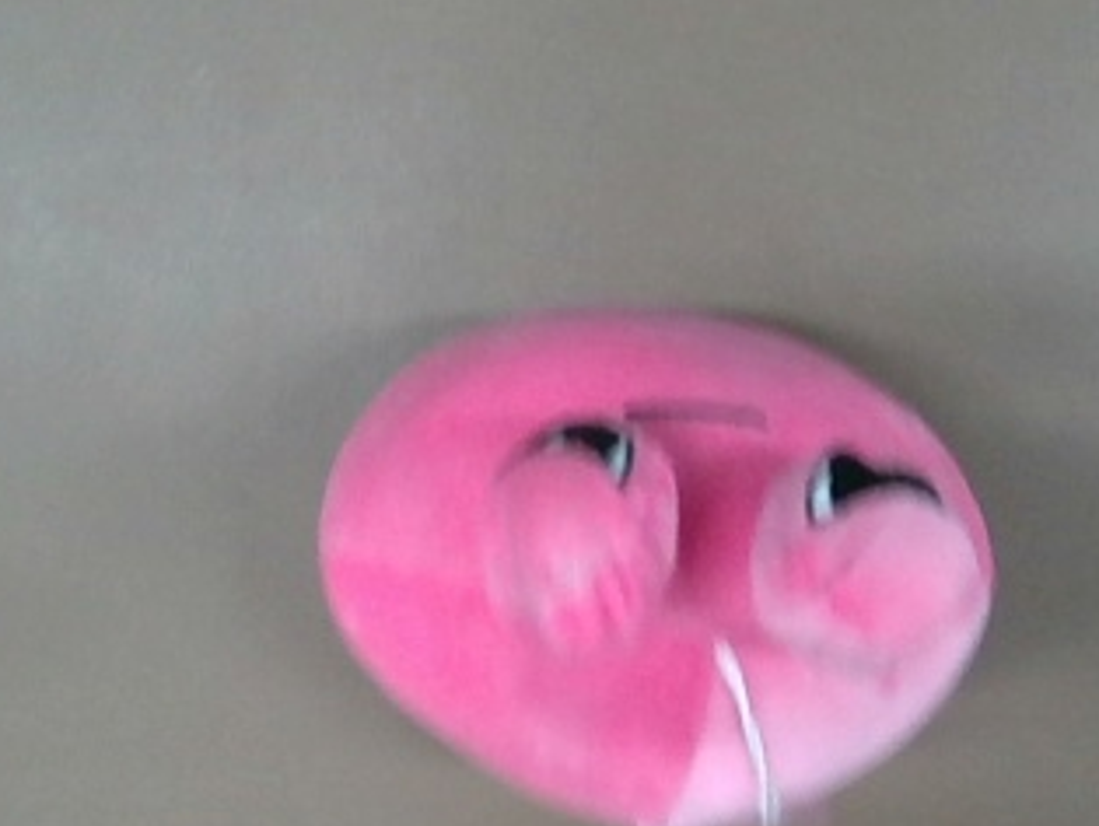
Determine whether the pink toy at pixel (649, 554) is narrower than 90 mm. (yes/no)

No.

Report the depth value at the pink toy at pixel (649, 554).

28.3 cm.

